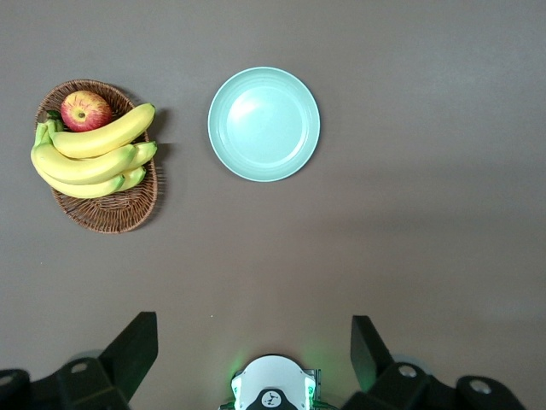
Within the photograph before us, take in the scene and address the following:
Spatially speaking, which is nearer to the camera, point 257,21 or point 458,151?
point 257,21

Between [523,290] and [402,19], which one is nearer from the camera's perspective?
[402,19]

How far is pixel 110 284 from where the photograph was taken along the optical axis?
27.60 inches

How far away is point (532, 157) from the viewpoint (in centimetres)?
61.6

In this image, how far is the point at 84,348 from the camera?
2.434 ft

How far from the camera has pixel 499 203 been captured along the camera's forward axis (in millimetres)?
639

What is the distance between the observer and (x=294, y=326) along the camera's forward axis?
2.350ft

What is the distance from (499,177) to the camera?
627 mm

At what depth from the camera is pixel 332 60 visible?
1.900ft

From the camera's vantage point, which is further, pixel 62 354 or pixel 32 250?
pixel 62 354

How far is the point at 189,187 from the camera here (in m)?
0.642

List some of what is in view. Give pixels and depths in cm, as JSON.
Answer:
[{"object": "pale mint-green plate", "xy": [265, 124], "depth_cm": 60.5}, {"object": "brown wicker basket", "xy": [103, 218], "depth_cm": 64.4}]

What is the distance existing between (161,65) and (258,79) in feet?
0.574

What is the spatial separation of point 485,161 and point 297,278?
42.8 cm

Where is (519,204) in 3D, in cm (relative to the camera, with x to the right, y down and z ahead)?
(47.6, -0.8, 63.9)

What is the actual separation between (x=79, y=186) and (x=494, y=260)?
2.613 feet

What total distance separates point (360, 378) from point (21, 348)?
897mm

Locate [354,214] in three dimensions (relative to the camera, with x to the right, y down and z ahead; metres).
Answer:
(0.155, 0.012, 0.649)
